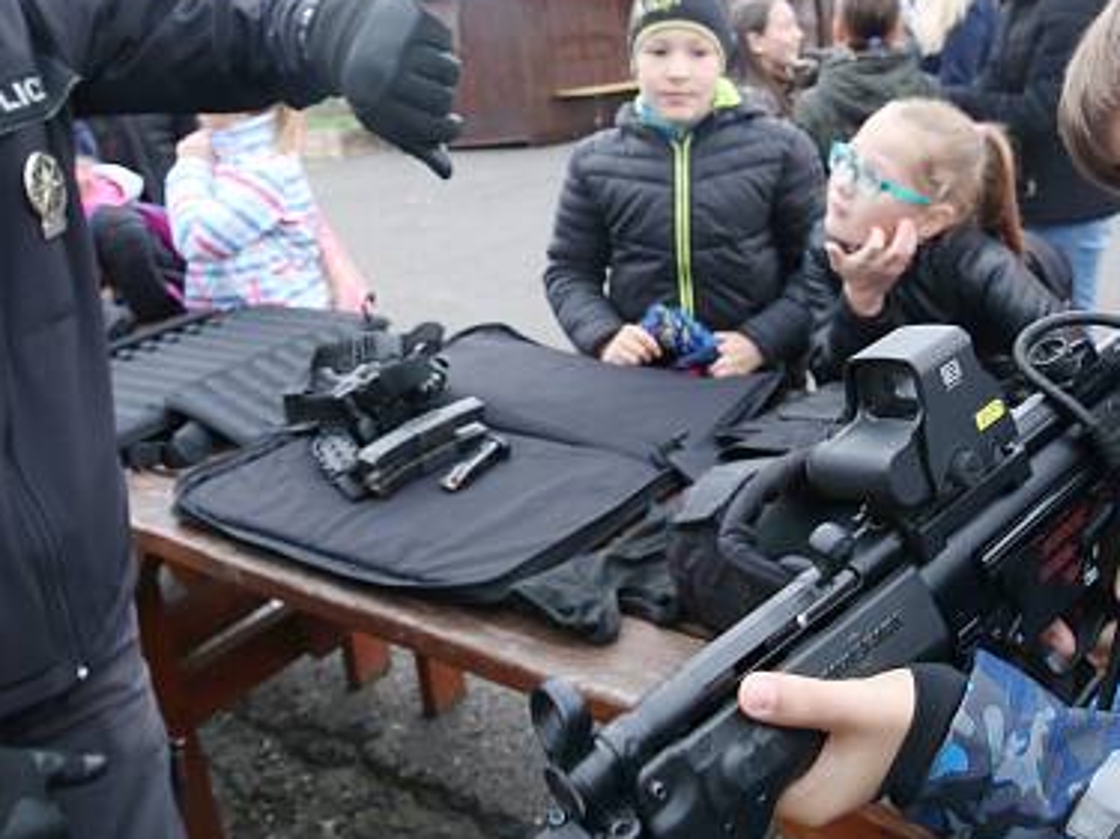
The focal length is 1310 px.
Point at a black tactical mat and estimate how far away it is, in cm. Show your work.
Location: (515, 500)
Edge pixels: (192, 518), (772, 392)
Size in pixels = √((772 − 192)² + (518 − 392)²) = 594 px
Actual size ≈ 55.1 cm
Depth = focal length × actual size / size in pixels = 1310 × 55.1 / 594 = 121.5 cm
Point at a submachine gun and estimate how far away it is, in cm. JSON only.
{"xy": [846, 613], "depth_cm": 61.5}
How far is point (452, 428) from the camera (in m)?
1.278
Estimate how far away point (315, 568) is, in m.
1.147
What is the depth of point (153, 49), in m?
1.125
